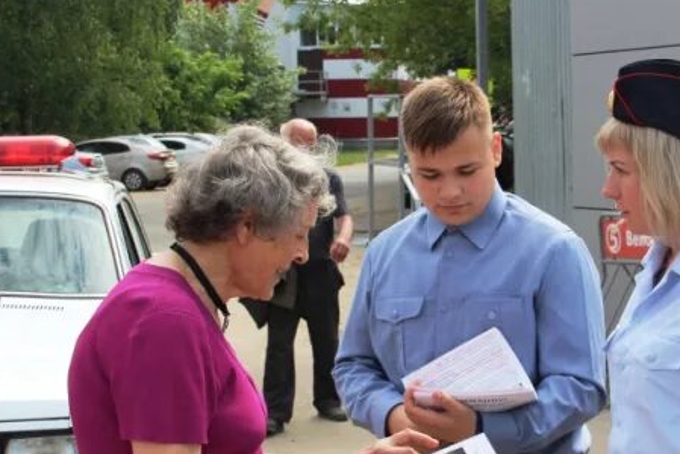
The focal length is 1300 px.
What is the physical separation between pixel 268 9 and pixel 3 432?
76.8 m

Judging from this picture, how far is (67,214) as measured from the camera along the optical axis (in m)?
6.24

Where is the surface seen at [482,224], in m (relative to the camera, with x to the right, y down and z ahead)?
(0.33, -0.01, 3.02)

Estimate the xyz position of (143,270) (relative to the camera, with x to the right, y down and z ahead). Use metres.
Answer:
(-0.36, 0.08, 2.39)

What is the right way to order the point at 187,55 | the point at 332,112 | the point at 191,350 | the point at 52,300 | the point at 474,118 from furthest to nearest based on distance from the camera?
the point at 332,112, the point at 187,55, the point at 52,300, the point at 474,118, the point at 191,350

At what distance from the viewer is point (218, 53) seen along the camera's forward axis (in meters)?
68.0

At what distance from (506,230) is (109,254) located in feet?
11.4

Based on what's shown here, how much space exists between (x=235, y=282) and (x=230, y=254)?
6cm

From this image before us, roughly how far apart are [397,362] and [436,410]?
31cm

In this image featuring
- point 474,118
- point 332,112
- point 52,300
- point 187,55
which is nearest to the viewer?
point 474,118

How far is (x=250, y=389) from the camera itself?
245 cm

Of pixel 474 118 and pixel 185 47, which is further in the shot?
pixel 185 47

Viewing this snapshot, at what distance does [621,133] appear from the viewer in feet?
8.60

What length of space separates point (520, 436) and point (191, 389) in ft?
2.95

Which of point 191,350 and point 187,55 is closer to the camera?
point 191,350

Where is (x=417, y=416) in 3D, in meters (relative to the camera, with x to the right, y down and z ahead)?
(0.17, 0.42, 2.85)

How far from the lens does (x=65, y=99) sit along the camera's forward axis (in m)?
37.3

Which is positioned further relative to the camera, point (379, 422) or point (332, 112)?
point (332, 112)

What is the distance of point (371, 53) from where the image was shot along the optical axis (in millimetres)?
30230

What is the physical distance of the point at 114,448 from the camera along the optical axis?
89.5 inches

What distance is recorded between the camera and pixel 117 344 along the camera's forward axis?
7.35 ft

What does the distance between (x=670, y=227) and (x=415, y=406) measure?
695mm

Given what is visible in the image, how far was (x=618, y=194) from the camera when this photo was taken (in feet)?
8.80
